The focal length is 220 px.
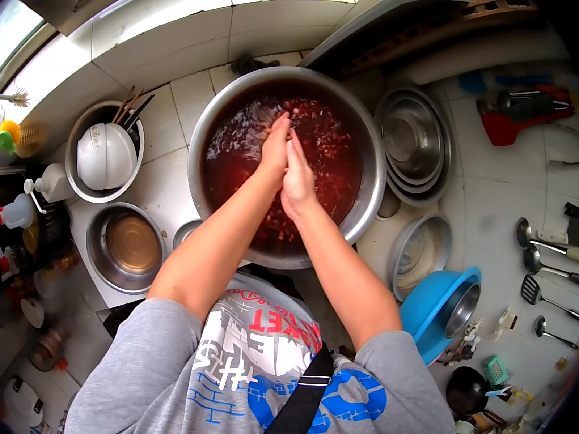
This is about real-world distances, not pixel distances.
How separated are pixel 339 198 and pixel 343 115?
20.4 cm

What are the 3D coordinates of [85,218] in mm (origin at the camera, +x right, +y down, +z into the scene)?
(-536, 1, 404)

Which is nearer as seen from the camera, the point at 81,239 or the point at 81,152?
the point at 81,152

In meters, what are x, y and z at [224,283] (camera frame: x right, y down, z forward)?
(-0.095, 0.097, 0.309)

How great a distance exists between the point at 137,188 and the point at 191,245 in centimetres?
27.9

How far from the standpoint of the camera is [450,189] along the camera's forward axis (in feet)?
2.013

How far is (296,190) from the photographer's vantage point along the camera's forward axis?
35.0 centimetres

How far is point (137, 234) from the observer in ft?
1.471

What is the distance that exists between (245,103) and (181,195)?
10.17 inches

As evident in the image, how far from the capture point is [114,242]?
1.437 feet

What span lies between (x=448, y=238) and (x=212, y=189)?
76.0 centimetres

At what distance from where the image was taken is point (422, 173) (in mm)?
553

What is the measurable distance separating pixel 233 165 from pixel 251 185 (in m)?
0.105

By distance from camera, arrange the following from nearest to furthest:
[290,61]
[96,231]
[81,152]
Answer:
[81,152] → [96,231] → [290,61]

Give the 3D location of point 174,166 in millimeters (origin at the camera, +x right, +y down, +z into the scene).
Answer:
(-266, -121, 463)

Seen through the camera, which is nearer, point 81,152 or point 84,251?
point 81,152

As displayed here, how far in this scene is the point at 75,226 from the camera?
396mm

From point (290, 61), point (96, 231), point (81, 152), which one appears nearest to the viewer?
point (81, 152)

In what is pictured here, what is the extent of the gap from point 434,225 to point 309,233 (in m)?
0.543

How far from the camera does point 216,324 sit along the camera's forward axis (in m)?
0.251

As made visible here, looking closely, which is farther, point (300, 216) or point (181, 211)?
point (181, 211)

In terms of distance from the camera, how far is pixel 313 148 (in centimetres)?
48.5

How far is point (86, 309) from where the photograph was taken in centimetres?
41.2
